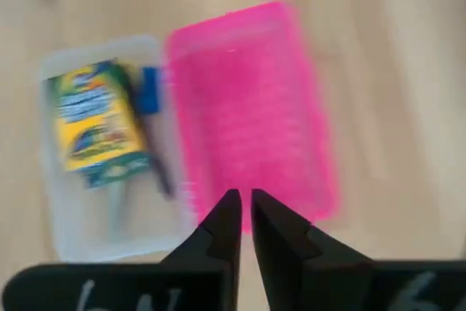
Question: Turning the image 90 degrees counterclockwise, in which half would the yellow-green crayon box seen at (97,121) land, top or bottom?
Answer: Bottom

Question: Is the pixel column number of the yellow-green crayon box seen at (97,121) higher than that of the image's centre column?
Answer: No

